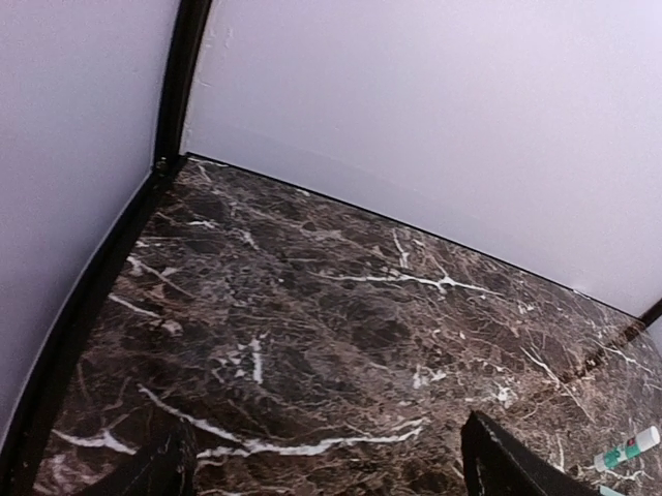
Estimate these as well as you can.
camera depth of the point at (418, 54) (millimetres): 360
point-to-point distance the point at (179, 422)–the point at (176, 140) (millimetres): 349
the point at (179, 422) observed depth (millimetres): 208
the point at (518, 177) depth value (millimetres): 460
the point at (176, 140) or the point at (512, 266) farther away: point at (512, 266)
